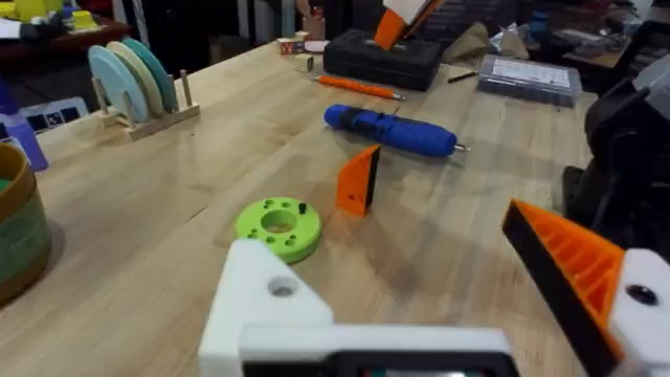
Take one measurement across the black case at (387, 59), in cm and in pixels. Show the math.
Physical size: about 23.7 cm
Opposite edges: (325, 49), (437, 68)
Apparent size = sqrt((437 - 325)^2 + (68 - 49)^2) = 114 px
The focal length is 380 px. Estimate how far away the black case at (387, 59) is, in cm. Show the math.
Depth = focal length * physical size / apparent size = 380 * 23.7 / 114 = 79.0 cm
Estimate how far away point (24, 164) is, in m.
0.327
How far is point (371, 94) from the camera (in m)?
0.753
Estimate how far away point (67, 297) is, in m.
0.334
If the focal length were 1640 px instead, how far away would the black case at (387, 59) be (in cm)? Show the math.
Depth = focal length * physical size / apparent size = 1640 * 23.7 / 114 = 340.9 cm
